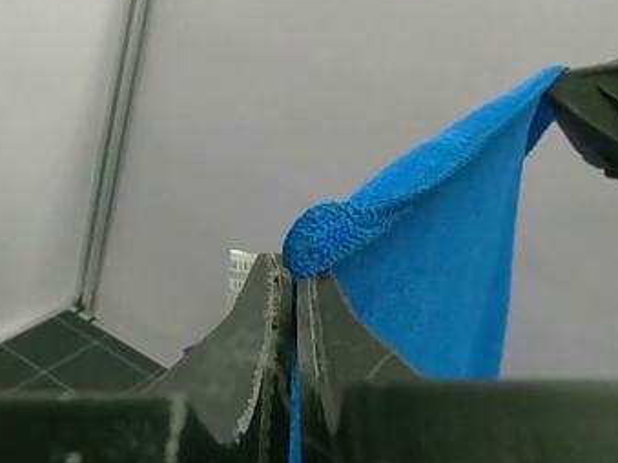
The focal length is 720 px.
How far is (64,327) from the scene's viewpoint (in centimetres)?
110.6

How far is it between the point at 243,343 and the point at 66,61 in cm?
93.8

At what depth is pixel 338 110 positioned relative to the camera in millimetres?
927

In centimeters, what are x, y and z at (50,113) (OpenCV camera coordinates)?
(-35.0, -15.9, 95.8)

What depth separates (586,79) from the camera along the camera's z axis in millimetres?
393

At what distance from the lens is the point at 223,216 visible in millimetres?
1050

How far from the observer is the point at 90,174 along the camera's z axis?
3.569 feet

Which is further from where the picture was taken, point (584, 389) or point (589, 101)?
point (589, 101)

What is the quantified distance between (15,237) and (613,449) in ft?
3.481

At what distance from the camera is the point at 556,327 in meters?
0.882

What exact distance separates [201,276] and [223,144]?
21.2 centimetres

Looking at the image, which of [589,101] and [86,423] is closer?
[86,423]

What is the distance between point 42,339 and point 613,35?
86.9 cm

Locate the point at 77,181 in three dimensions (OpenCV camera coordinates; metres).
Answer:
(-0.347, -0.076, 1.070)

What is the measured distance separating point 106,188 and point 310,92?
382 mm

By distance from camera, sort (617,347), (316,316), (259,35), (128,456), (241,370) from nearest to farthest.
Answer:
(128,456) → (241,370) → (316,316) → (617,347) → (259,35)

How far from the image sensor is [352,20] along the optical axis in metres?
0.885

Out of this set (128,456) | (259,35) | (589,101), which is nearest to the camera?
(128,456)

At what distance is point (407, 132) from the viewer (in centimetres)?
89.5

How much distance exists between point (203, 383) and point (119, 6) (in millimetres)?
1000

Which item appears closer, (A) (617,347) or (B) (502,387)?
(B) (502,387)

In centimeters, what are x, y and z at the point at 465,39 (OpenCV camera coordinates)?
(18.5, -22.8, 83.3)

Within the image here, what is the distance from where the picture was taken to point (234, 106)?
39.10 inches
